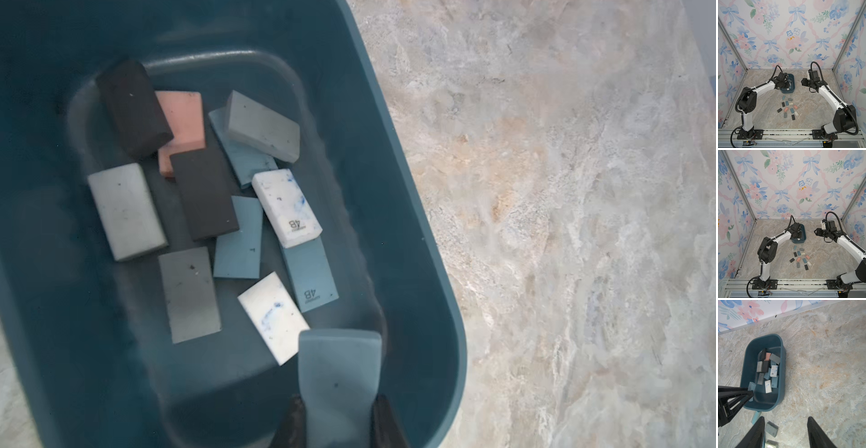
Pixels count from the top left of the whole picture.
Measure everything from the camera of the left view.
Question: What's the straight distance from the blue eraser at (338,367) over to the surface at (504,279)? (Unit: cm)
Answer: 20.2

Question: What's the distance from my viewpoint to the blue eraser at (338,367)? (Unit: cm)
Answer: 8.9

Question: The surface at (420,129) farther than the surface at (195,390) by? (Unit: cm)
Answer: 8.6

